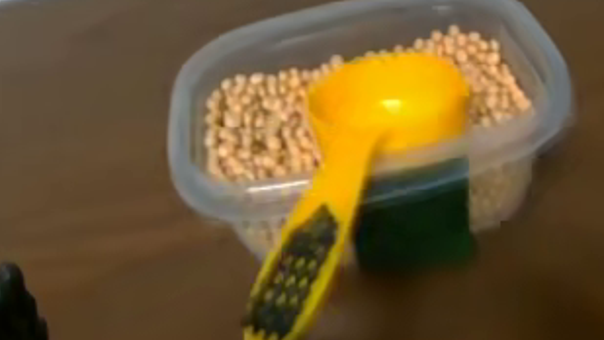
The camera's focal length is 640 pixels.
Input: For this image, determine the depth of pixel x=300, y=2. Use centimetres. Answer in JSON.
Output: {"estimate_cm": 46.1}
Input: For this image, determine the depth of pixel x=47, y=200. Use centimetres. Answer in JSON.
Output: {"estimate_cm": 36.2}
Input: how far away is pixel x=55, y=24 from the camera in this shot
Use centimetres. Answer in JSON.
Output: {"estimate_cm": 52.6}
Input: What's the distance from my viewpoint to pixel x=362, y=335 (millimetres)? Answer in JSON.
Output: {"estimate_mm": 258}
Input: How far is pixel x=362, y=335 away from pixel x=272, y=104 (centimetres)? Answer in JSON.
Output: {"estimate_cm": 10.9}
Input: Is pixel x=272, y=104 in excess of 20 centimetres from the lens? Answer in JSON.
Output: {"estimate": true}
